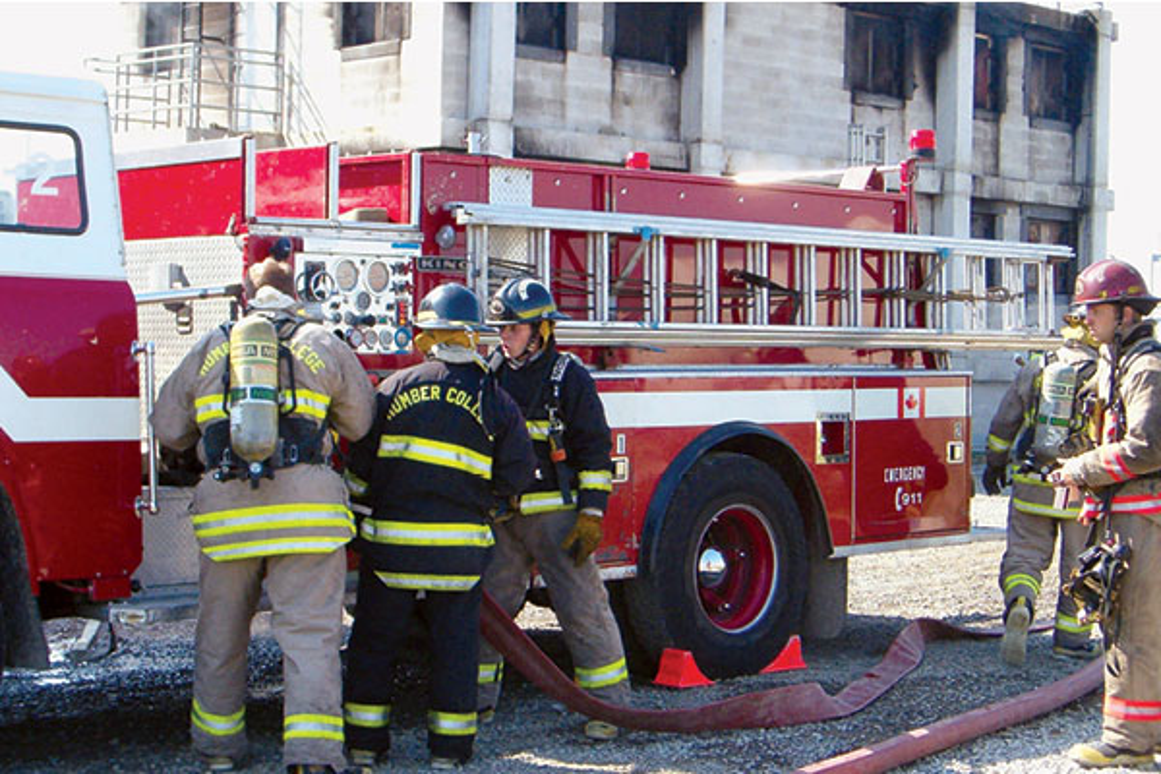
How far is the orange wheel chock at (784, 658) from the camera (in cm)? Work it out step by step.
Endpoints: (764, 667), (805, 667)
True size ≈ 20.6 cm
Apparent size = 805 - 764 = 41 px
Focal length ≈ 1580 px
Depth = focal length * true size / apparent size = 1580 * 20.6 / 41 = 793.9 cm
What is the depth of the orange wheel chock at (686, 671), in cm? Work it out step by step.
Endpoints: (652, 681), (713, 681)
True size ≈ 27.9 cm
Apparent size = 713 - 652 = 61 px
Depth = focal length * true size / apparent size = 1580 * 27.9 / 61 = 722.7 cm
